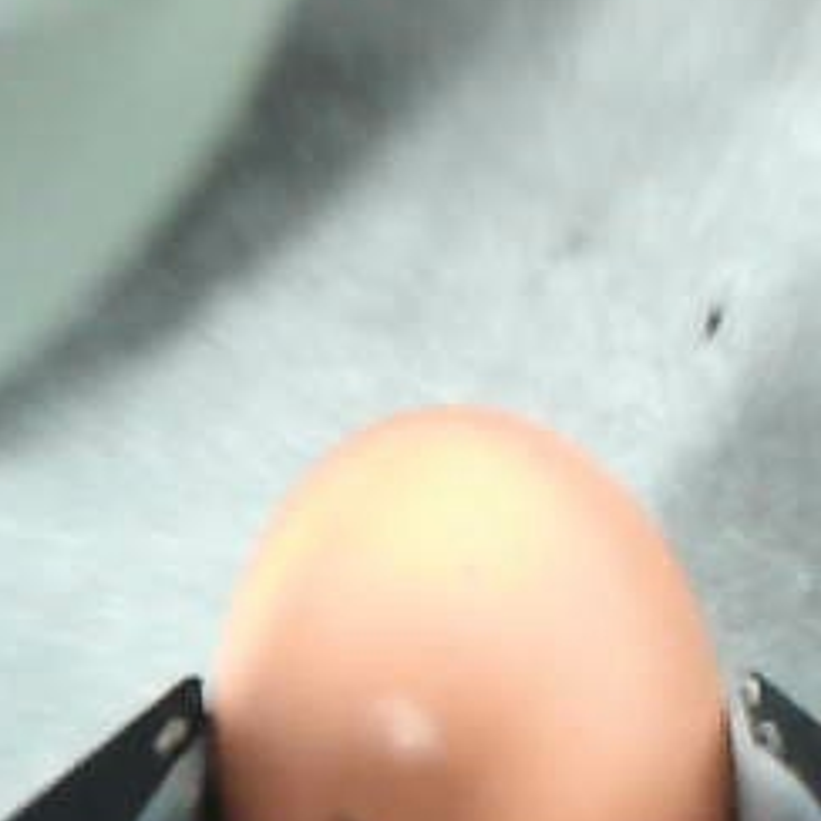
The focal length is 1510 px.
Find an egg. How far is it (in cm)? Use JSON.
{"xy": [472, 758], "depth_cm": 10.5}
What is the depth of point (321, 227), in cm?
24.3
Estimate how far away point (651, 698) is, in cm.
11.3
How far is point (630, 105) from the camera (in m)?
0.242
